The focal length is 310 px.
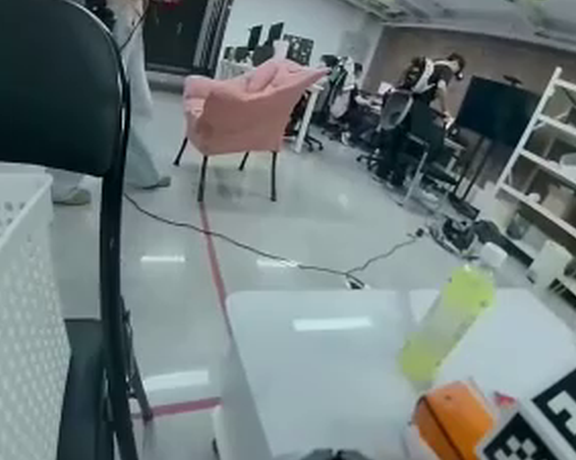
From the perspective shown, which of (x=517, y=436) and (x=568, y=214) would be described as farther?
(x=568, y=214)

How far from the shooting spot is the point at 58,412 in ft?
0.795

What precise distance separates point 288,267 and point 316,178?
1559mm

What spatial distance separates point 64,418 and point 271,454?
0.733ft

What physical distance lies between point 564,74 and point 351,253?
12.319ft

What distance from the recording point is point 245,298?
45.8 centimetres

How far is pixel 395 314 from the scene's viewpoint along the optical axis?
1.725ft

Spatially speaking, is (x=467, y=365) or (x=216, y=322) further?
(x=216, y=322)

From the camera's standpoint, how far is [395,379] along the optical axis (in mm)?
381

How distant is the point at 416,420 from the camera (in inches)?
10.14

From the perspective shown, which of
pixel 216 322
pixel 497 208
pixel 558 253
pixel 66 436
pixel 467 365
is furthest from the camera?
pixel 497 208

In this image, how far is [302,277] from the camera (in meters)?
1.343

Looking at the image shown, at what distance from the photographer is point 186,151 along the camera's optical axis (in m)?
2.502

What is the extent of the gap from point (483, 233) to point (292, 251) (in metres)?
2.281

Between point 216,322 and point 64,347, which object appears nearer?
point 64,347

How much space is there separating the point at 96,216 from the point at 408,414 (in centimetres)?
153.7

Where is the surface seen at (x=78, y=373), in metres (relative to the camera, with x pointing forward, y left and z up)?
(0.303, 0.251, -0.153)

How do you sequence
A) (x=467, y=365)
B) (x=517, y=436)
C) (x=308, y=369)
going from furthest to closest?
(x=467, y=365)
(x=308, y=369)
(x=517, y=436)

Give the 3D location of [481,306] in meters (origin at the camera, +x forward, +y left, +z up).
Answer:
(0.318, -0.233, -0.085)

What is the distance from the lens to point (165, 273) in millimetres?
1148

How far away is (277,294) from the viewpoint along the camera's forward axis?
1.599ft

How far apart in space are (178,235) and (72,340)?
1089 mm

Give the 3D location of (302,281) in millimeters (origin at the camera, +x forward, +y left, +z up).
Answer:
(1316, -60, -223)
